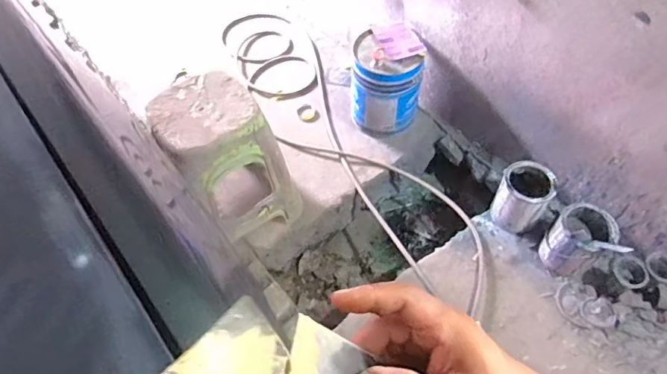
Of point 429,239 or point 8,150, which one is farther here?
point 429,239

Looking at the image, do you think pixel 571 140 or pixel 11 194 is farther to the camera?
pixel 571 140

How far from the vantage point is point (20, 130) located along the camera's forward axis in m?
0.53

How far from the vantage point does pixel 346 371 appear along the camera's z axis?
11.37 inches

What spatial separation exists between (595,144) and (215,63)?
1.71m

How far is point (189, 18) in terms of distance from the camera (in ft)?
8.37

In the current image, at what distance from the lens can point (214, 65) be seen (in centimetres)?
228.2

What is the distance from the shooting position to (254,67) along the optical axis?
7.317ft

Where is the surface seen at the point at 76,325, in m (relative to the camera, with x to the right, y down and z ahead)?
(-0.237, 0.128, 0.428)

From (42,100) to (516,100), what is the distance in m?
1.48

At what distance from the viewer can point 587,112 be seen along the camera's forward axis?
1440 millimetres

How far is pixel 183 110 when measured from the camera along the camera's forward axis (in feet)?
4.36

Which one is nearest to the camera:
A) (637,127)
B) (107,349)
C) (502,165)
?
(107,349)

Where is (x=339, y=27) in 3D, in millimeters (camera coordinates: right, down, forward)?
(31, -794, 2302)

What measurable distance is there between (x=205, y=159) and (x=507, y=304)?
106.1 cm

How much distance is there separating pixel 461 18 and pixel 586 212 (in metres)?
0.78

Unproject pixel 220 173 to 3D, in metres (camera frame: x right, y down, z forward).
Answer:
(-0.323, -0.037, 1.324)

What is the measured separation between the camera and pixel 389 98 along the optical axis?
1.77 meters

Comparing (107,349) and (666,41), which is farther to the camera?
(666,41)

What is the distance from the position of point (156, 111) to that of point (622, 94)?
1332 mm

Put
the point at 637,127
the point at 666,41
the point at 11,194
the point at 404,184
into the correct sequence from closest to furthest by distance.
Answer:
the point at 11,194
the point at 666,41
the point at 637,127
the point at 404,184

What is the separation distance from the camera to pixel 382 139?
187.4 centimetres

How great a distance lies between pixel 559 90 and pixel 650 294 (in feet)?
2.35
